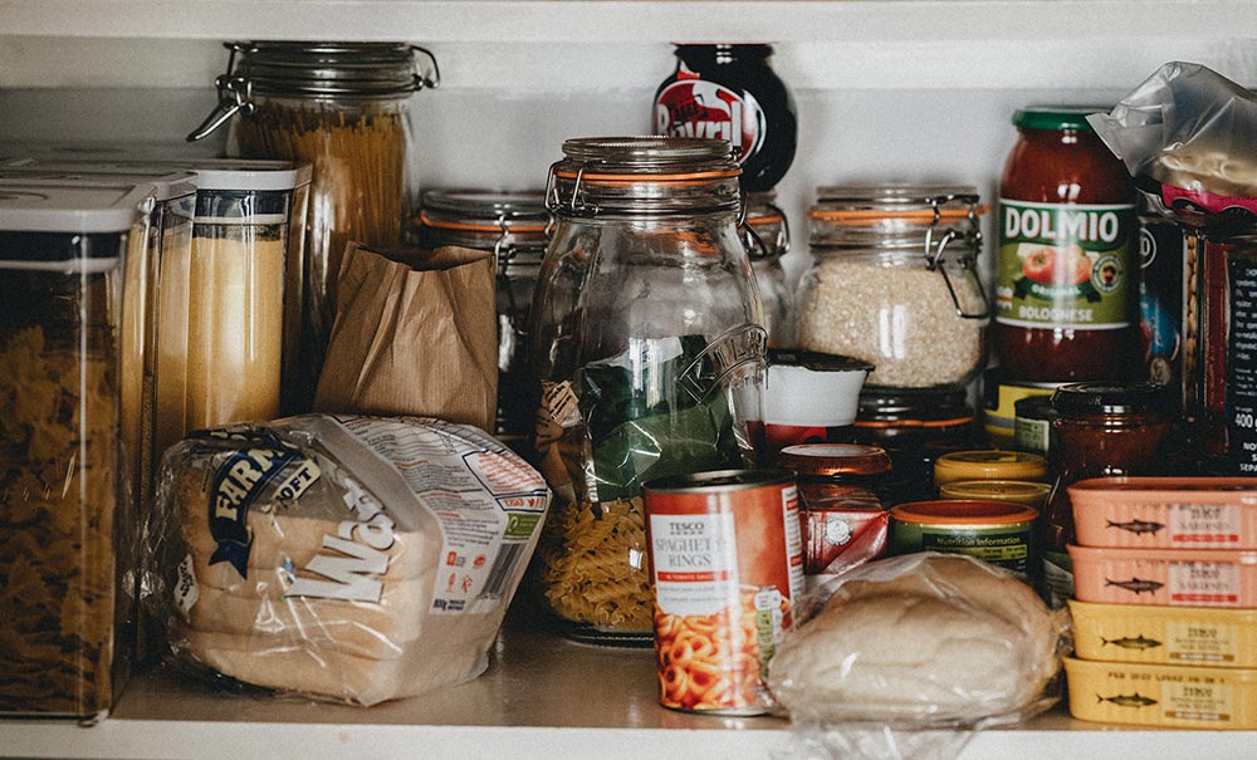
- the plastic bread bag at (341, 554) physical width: 18.4 centimetres
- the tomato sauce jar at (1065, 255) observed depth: 123.5 centimetres
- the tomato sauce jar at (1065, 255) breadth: 8.1 centimetres
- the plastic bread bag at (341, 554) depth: 100.6 centimetres
